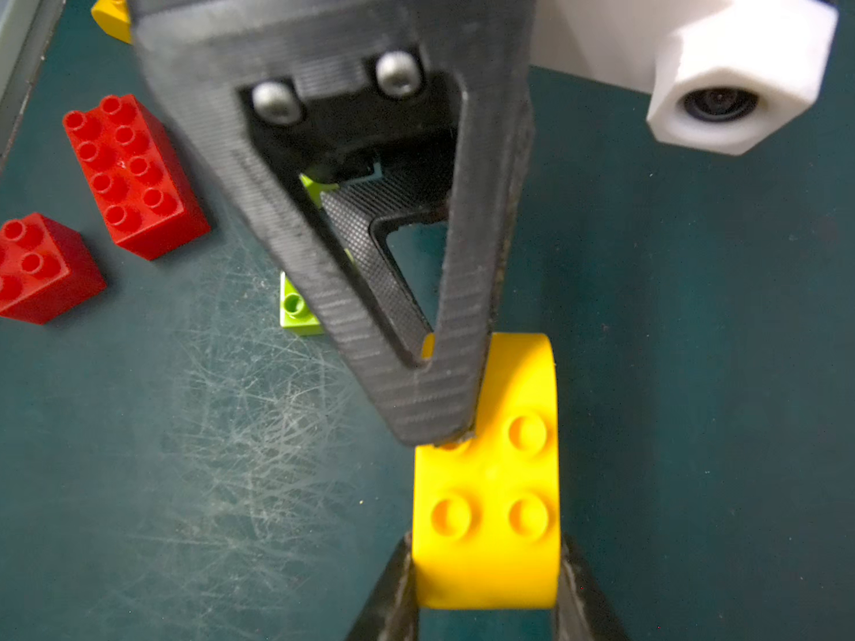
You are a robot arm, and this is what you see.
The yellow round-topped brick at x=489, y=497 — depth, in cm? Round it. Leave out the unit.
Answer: 9
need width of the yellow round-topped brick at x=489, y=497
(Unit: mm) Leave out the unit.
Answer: 33
